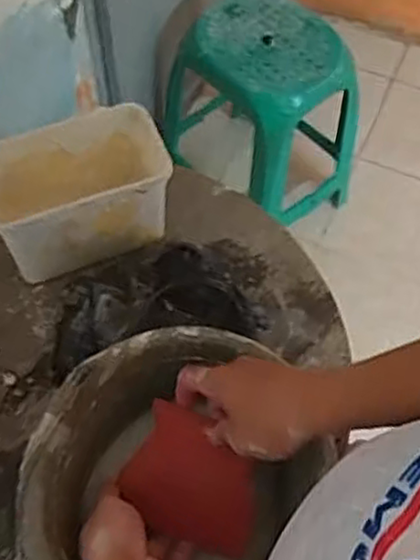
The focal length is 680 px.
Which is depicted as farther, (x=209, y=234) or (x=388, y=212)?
(x=388, y=212)

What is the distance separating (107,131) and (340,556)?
0.559 meters

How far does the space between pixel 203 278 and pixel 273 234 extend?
144 mm

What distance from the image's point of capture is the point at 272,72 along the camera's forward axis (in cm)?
137.7

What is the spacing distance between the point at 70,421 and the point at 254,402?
0.543 feet

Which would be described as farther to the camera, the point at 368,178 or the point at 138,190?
the point at 368,178

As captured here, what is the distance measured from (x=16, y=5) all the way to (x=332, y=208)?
936 mm

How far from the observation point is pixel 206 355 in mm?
598

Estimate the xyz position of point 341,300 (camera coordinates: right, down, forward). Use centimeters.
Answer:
(30.5, 4.9, 161.4)

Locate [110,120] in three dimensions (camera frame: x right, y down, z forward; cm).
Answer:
(-11.0, -17.4, 75.4)

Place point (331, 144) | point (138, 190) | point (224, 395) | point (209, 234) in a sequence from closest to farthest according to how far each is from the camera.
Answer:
point (224, 395)
point (138, 190)
point (209, 234)
point (331, 144)

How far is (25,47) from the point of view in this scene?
3.669ft

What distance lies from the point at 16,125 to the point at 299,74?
572 mm

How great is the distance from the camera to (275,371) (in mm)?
508

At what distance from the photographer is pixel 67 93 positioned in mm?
1292

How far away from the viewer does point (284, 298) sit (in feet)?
2.619

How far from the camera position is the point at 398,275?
167.8 cm

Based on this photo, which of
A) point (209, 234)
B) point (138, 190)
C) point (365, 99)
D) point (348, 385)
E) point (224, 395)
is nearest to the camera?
point (348, 385)

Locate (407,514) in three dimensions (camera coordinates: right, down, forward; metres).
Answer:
(0.089, 0.106, 0.308)

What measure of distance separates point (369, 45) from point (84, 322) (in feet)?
5.650

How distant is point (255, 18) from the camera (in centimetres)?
144.5

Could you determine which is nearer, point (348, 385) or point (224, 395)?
point (348, 385)

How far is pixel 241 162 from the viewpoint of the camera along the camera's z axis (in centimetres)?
198.4
